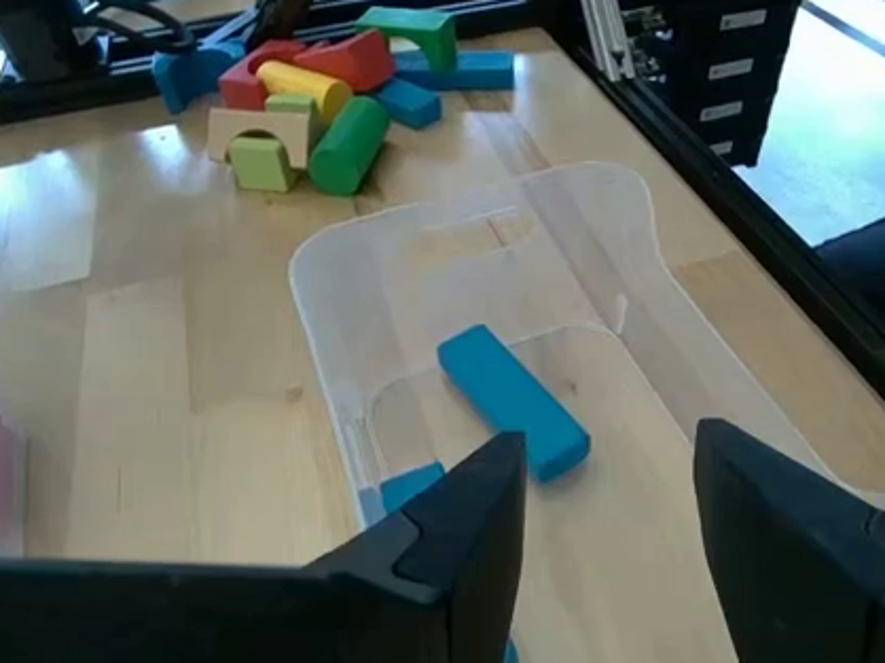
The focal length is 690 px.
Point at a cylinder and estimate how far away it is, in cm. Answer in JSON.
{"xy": [352, 140], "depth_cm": 39.4}
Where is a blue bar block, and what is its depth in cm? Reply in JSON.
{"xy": [413, 102], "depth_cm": 44.2}
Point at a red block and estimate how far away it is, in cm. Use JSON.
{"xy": [356, 60], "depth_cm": 43.4}
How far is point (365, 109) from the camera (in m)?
0.414
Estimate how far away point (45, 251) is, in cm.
37.1
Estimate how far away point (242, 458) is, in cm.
28.1
